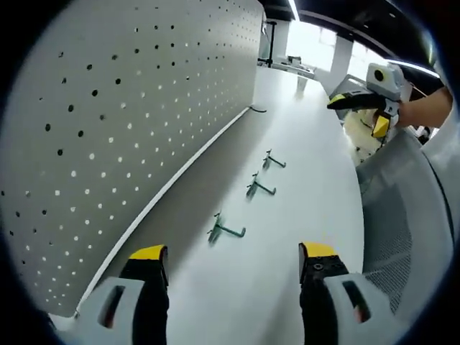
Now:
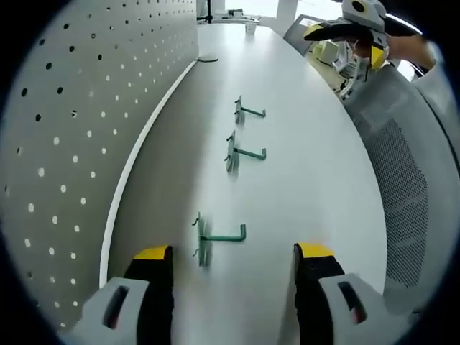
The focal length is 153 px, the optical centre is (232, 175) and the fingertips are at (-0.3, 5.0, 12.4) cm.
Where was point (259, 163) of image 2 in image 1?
[269, 196]
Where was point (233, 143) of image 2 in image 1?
[255, 178]
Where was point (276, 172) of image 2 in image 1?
[281, 205]
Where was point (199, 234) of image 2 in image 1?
[216, 223]
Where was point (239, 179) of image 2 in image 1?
[252, 202]
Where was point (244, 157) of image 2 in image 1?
[260, 189]
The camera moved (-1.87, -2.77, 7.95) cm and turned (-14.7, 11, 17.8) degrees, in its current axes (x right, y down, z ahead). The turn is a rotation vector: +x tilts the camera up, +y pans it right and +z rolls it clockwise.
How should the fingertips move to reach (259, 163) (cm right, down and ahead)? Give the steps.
Same point in image 1: (269, 196)
Lens distortion: small
Corrected for the turn = (269, 196) rotated by (14.7, -11, -17.8) degrees = (238, 149)
Shift in x = 238 - 259 = -21 px
Pixels from centre = 238 - 232 = 6 px
Depth = (focal length × move right - pixels from centre × move ahead) / shift = (153 × (-1.87) - 6 × 7.95) / (-21) = (-286.11 - 47.7) / (-21) = -333.81 / (-21) = 15.9 cm
Right of the camera = (x - centre x) × depth / focal length = (259 - 232) × 15.9 / 153 = 2.8 cm
Down from the camera = (y - centre y) × depth / focal length = (163 - 175) × 15.9 / 153 = -1.2 cm
Offset = (right, down, depth) - fingertips = (2.8, -1.2, 15.9) - (-0.3, 5.0, 12.4) = (3.1, -6.2, 3.5) cm
Between the fingers? no
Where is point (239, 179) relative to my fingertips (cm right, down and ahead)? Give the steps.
Same point in image 1: (252, 202)
Lens distortion: small
Corrected for the turn = (252, 202) rotated by (14.7, -11, -17.8) degrees = (224, 160)
Shift in y = 160 - 179 = -19 px
Pixels from centre = 160 - 175 = -15 px
Depth = (focal length × move down - pixels from centre × move ahead) / shift = (153 × (-2.77) - (-15) × 7.95) / (-19) = (-423.81 - (-119.25)) / (-19) = -304.56 / (-19) = 16.0 cm
Right of the camera = (x - centre x) × depth / focal length = (239 - 232) × 16.0 / 153 = 0.7 cm
Down from the camera = (y - centre y) × depth / focal length = (179 - 175) × 16.0 / 153 = 0.4 cm
Offset = (right, down, depth) - fingertips = (0.7, 0.4, 16.0) - (-0.3, 5.0, 12.4) = (1.0, -4.6, 3.6) cm
Between the fingers? no
